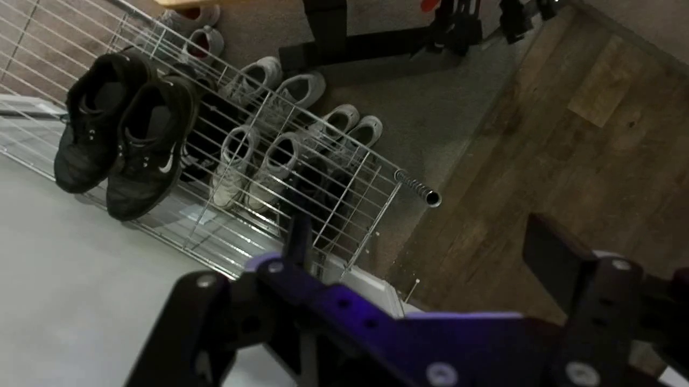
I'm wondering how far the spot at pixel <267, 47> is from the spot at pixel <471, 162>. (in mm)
790 millimetres.
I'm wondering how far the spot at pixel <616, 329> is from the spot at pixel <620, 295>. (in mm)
16 millimetres.
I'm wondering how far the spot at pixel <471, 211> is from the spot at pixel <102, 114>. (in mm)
1223 millimetres.
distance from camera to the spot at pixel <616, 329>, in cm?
8.4 centimetres.
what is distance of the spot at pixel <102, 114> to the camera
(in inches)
23.8 inches.
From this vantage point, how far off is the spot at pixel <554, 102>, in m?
1.374 metres.
